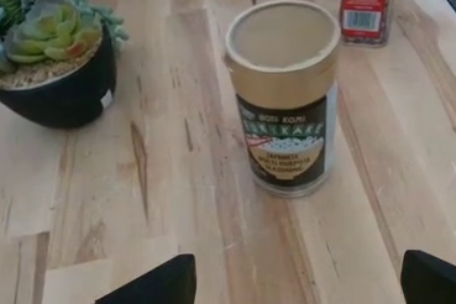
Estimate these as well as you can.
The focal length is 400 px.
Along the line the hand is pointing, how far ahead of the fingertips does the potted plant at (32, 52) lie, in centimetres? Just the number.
19.6
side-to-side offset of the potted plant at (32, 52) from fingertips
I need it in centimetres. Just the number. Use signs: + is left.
17.1
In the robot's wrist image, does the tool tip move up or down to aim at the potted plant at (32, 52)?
up
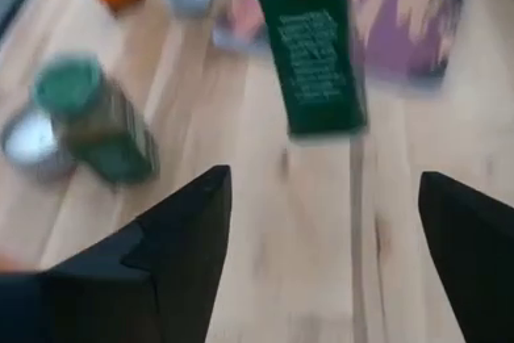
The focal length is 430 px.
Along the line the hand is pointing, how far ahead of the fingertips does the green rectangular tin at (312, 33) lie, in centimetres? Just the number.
3.6
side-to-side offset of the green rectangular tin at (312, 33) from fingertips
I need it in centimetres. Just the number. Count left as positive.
0.4
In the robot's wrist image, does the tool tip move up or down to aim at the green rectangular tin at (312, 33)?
up
